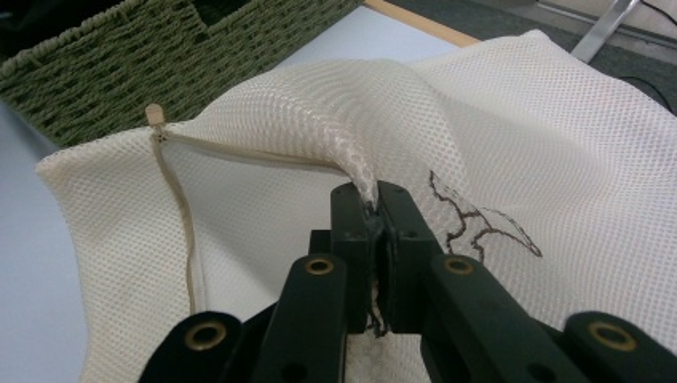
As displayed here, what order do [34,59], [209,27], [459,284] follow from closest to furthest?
[459,284] → [34,59] → [209,27]

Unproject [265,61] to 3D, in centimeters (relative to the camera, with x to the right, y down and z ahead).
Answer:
(-7.3, -13.2, 35.1)

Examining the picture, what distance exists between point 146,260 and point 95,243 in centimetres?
3.7

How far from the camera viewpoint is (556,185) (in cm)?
26.5

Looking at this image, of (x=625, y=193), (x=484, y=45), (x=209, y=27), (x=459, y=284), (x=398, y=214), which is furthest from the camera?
(x=484, y=45)

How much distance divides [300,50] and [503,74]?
208 mm

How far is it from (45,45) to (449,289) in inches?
11.26

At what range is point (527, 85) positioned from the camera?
1.040ft

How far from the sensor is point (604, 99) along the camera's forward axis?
0.965ft

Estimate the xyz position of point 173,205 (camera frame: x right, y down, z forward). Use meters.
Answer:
(-0.120, 0.010, 0.253)

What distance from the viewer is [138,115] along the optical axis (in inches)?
11.41

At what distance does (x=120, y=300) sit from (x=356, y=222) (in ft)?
0.746

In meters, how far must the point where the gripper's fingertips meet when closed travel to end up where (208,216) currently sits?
0.184

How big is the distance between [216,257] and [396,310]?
0.682 feet

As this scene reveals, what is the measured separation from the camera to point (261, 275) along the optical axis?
25.2 centimetres

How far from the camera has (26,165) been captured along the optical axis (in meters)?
0.331

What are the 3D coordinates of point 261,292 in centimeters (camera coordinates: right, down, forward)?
(-5.4, 7.2, 24.6)

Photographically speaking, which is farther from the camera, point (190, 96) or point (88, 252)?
point (190, 96)

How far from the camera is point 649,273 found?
0.228 m

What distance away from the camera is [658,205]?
253mm

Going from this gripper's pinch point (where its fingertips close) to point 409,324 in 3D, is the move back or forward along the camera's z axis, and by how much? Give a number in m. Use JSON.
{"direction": "back", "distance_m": 0.034}

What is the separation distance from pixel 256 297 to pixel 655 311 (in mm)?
257

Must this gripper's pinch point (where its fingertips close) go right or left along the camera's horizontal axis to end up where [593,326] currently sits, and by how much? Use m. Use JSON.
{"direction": "right", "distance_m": 0.033}

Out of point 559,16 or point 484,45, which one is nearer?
point 484,45

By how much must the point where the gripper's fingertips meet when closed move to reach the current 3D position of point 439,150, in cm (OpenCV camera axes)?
(4.4, -2.8, 6.9)

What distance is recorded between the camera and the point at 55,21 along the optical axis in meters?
0.410

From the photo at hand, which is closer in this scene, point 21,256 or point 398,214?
point 398,214
